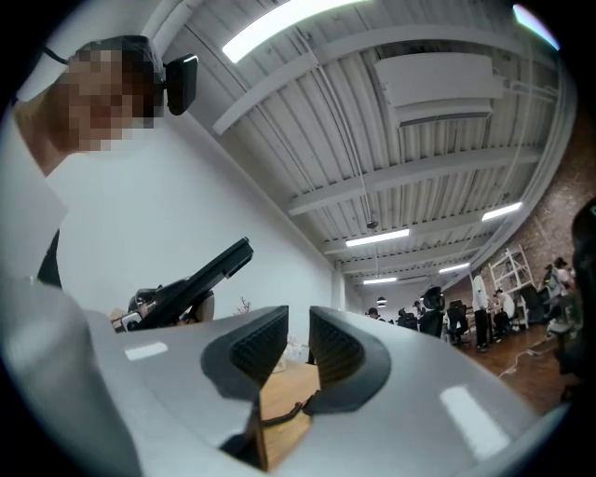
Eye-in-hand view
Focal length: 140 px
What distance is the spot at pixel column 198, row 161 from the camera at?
Depth: 1.29 m.
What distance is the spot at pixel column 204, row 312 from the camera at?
Depth: 0.15 m.
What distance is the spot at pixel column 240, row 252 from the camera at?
Depth: 0.16 m.
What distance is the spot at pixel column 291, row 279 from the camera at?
Depth: 2.47 m.
